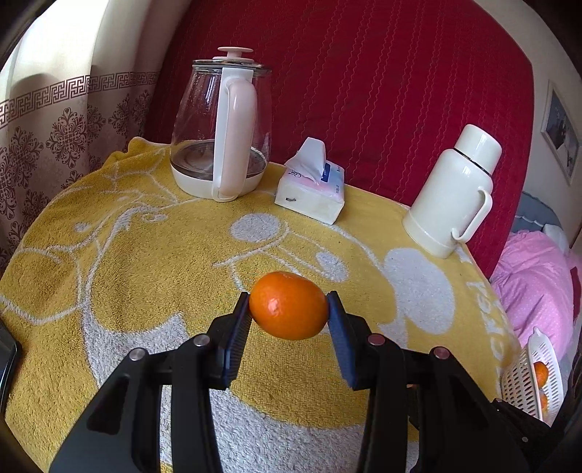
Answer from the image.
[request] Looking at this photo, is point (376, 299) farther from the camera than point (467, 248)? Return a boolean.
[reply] false
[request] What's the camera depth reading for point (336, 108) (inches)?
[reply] approximately 24.4 inches
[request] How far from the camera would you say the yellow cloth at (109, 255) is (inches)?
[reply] approximately 6.5 inches
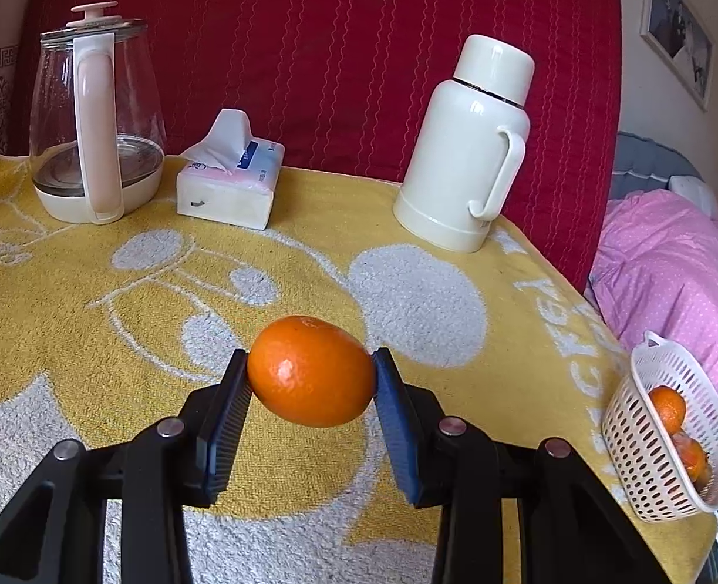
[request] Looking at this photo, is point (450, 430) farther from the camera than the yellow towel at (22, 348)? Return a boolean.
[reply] false
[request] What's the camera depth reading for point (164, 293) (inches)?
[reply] approximately 9.0 inches
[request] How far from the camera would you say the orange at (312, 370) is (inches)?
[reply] approximately 4.0 inches
